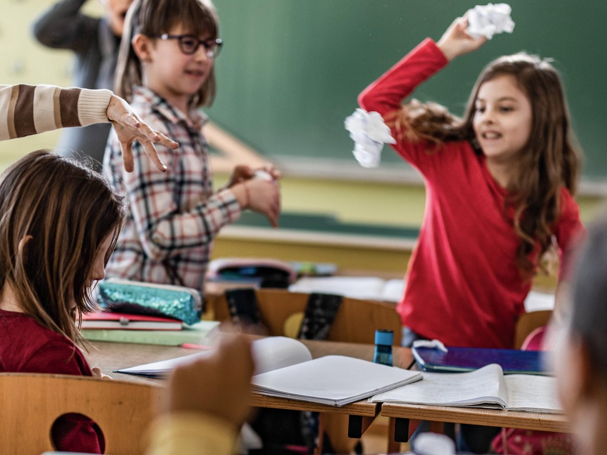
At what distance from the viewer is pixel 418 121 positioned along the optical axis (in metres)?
2.49

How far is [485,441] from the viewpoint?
238 centimetres

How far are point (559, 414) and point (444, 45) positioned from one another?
1.22m

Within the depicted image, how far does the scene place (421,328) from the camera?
2415 mm

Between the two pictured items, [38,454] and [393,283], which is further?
[393,283]

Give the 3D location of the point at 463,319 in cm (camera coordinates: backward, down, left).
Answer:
(-241, 23, -40)

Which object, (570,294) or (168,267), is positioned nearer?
(570,294)

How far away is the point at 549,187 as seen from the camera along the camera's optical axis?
7.99 feet

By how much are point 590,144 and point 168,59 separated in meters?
1.97

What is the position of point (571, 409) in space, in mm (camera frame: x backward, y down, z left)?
(-819, 152, -224)

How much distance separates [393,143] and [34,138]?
229 cm

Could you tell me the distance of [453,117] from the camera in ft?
8.65

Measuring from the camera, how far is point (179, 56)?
8.19 feet

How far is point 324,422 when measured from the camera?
9.07 feet

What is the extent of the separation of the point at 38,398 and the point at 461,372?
2.94 ft

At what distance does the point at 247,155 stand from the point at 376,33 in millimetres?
732

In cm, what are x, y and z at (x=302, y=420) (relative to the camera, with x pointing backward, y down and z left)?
(-294, 59, 0)

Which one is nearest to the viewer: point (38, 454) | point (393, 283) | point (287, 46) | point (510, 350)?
point (38, 454)

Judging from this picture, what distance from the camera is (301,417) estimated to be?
296 centimetres

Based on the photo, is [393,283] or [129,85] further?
[393,283]

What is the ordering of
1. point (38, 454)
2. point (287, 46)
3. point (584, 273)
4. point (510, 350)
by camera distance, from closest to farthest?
point (584, 273) → point (38, 454) → point (510, 350) → point (287, 46)

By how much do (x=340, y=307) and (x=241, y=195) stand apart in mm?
402

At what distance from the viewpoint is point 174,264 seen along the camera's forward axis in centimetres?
256
